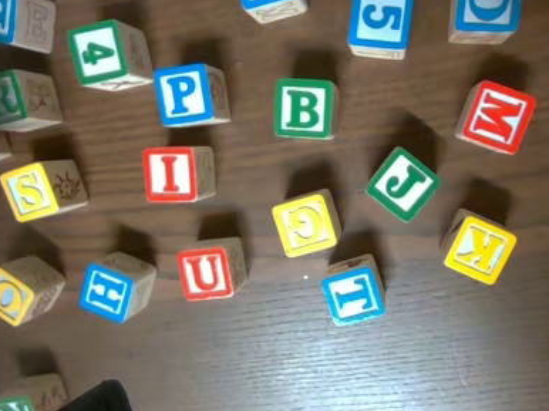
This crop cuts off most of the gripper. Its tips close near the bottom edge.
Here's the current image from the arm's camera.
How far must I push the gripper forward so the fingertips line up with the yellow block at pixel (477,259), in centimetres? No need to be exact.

15 cm

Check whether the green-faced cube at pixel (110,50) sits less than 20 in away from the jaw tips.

yes

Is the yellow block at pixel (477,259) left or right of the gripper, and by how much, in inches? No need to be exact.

right: 3 in

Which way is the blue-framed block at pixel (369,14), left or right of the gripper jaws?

right

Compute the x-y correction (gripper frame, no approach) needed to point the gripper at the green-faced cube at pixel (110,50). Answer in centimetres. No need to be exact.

left: 13 cm and up: 6 cm

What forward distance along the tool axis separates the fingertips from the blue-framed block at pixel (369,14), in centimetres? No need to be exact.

19 cm

